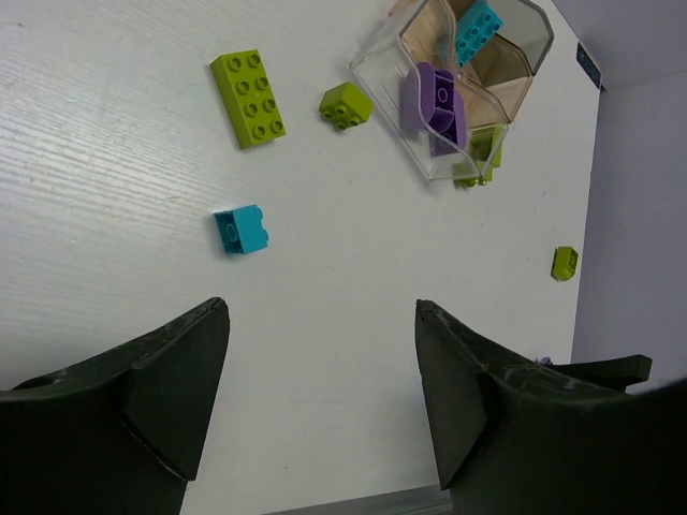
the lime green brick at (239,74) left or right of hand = Left.
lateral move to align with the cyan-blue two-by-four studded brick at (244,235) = 5.8 cm left.
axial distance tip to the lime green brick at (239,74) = 20.8 cm.
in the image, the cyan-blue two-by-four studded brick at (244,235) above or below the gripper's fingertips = Above.
